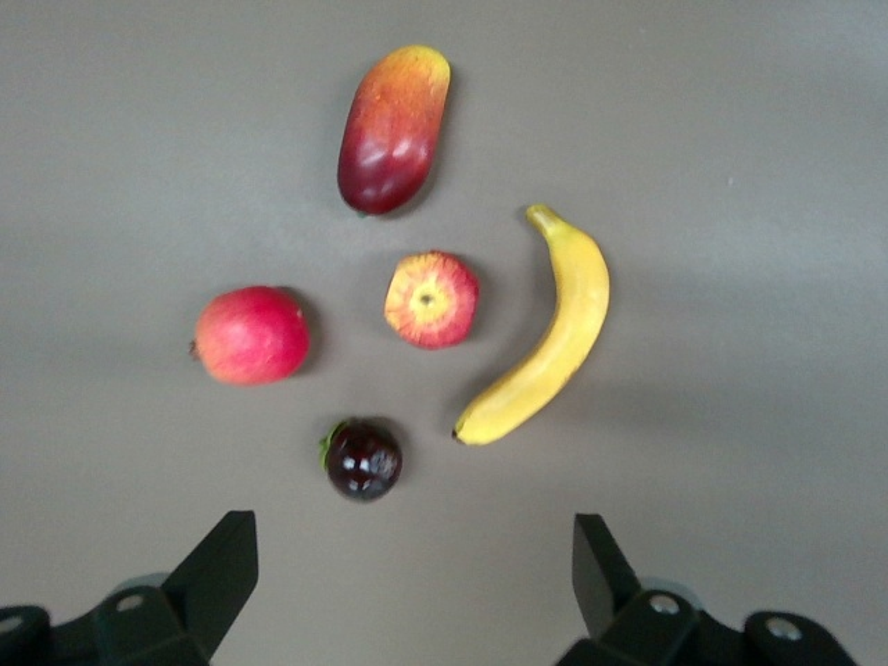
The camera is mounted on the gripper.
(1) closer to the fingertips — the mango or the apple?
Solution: The apple.
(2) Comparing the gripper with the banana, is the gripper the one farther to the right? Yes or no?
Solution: No.
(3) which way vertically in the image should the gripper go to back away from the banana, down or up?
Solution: Down.
